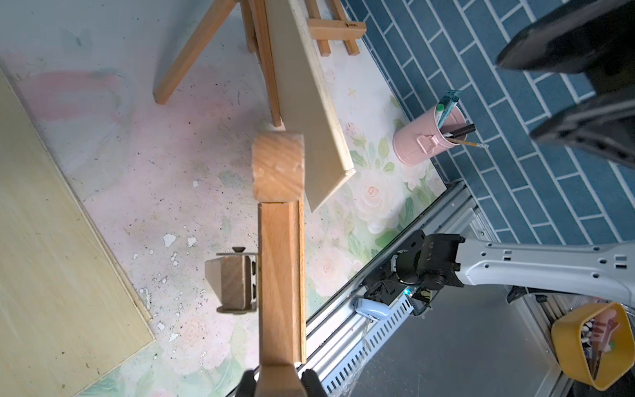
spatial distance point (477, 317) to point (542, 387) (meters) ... 0.275
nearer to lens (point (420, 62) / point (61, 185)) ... point (61, 185)
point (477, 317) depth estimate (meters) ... 0.715
